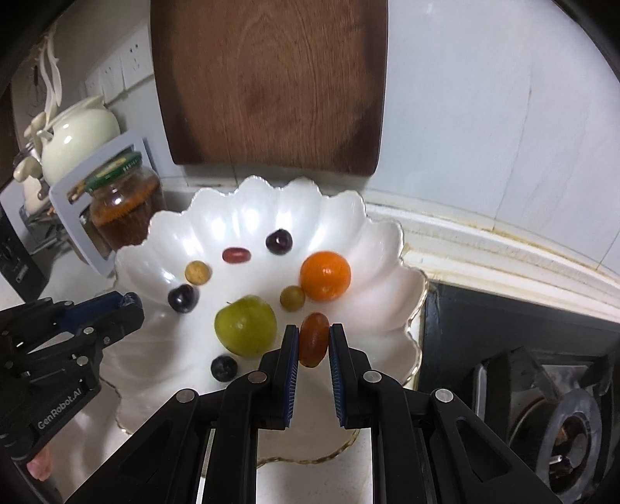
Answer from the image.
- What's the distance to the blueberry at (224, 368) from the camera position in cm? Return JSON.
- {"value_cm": 16.6}
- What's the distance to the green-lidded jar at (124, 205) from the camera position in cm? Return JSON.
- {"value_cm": 19.3}
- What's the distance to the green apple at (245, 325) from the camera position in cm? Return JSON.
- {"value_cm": 16.1}
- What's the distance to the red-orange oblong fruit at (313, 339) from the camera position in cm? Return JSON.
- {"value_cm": 11.9}
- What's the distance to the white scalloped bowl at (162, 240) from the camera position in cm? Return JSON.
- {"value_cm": 23.2}
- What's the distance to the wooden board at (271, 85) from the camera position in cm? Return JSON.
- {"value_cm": 17.1}
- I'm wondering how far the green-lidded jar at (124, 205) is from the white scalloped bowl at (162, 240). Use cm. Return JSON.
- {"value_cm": 6.4}
